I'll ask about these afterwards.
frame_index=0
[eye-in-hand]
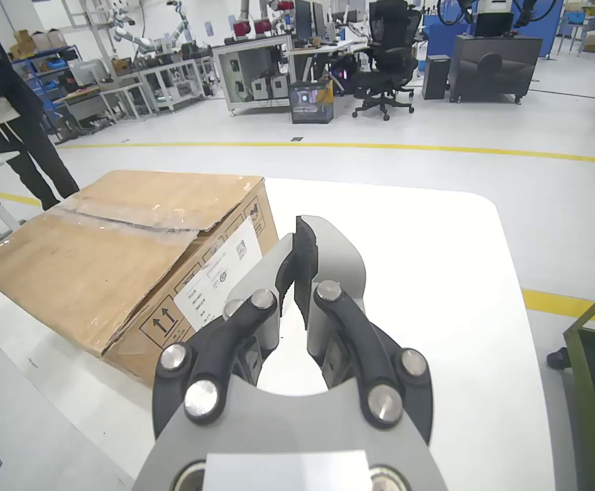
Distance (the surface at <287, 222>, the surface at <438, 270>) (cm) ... 28.8
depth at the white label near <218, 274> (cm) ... 27.0
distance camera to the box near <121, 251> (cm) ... 23.7
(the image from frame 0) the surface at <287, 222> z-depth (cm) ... 50.3
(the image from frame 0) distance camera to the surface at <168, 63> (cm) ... 398.9
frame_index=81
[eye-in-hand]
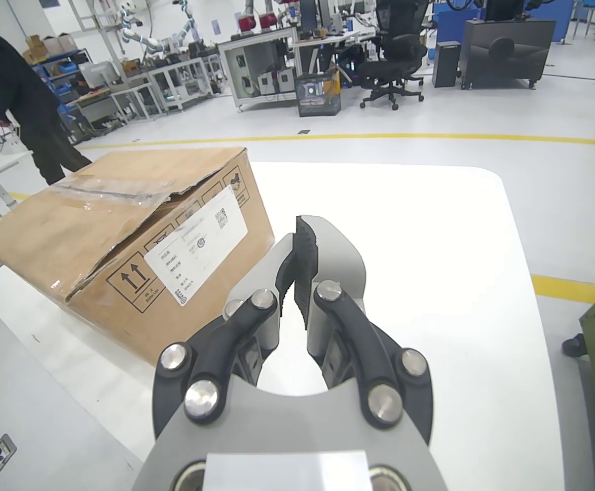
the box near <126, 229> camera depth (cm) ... 20.7
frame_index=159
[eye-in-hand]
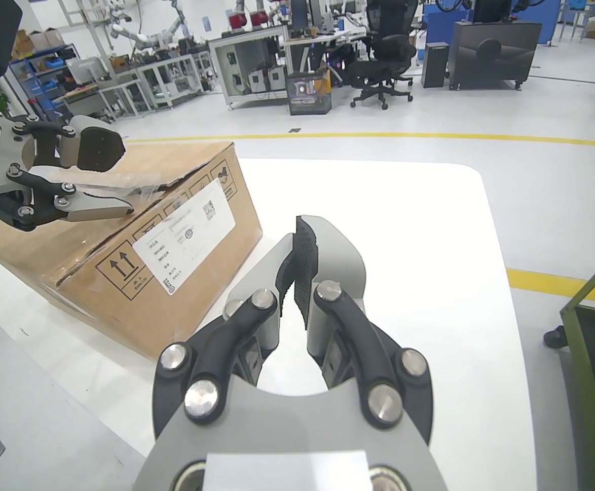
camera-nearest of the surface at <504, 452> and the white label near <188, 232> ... surface at <504, 452>
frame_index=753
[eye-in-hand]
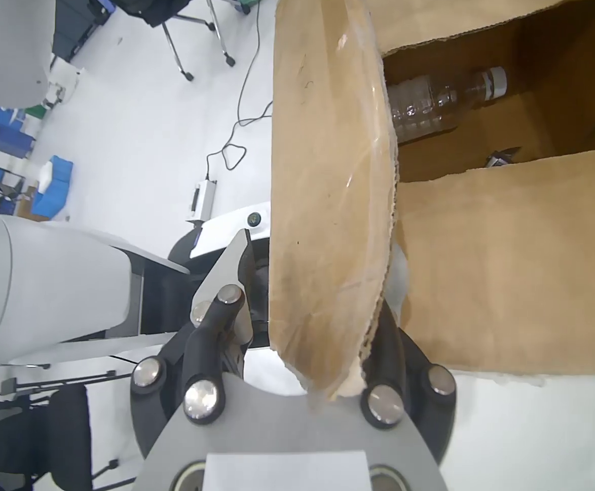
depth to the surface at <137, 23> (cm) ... 253.3
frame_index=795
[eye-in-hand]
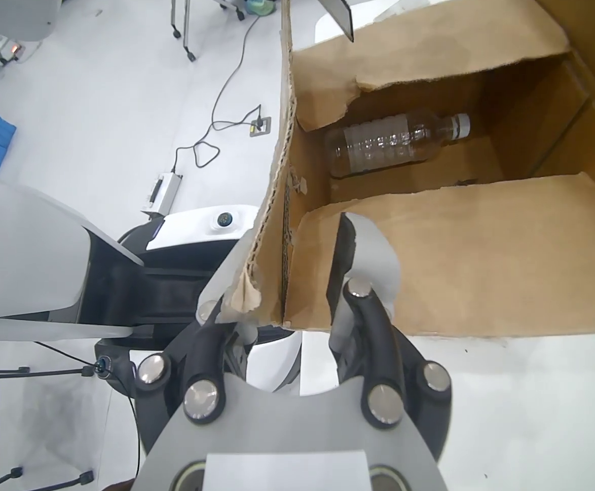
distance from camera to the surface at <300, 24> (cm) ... 145.9
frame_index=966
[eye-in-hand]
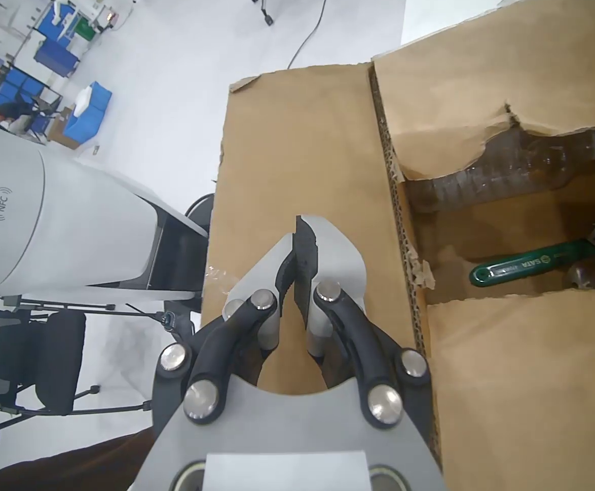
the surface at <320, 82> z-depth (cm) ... 18.7
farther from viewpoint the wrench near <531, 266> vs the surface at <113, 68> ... surface at <113, 68>
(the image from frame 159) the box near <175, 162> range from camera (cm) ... 29.7
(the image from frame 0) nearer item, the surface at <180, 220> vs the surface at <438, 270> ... surface at <180, 220>
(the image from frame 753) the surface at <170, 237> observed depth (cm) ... 150.2
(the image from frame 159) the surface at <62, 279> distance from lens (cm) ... 17.6
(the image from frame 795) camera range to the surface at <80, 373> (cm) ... 116.3
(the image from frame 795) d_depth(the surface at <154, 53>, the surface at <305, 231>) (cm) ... 160.7
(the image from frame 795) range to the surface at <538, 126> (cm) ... 21.2
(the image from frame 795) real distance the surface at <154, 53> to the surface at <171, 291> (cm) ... 213.0
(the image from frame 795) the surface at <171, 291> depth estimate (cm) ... 71.4
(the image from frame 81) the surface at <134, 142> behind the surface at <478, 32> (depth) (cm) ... 98.4
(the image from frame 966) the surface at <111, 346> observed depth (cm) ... 156.5
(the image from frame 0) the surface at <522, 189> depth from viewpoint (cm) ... 144.9
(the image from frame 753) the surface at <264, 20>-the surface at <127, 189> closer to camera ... surface at <264, 20>
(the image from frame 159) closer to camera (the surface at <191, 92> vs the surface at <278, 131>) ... surface at <278, 131>
